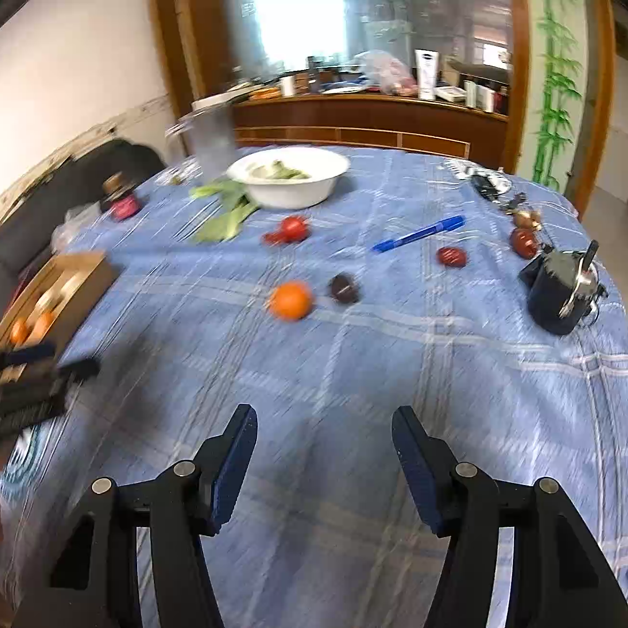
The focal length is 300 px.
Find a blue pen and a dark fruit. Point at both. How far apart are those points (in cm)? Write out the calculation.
Blue pen: at (419, 234), depth ≈ 29.6 cm
Dark fruit: at (344, 287), depth ≈ 23.5 cm
Difference across the image ≈ 11.2 cm
Depth difference = 29.6 − 23.5 = 6.1 cm
Total distance = √(difference across the image² + depth difference²) = √(11.2² + 6.1²) = 12.8 cm
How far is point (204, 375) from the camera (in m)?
0.215
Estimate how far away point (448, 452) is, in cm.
8.1
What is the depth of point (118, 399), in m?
0.203
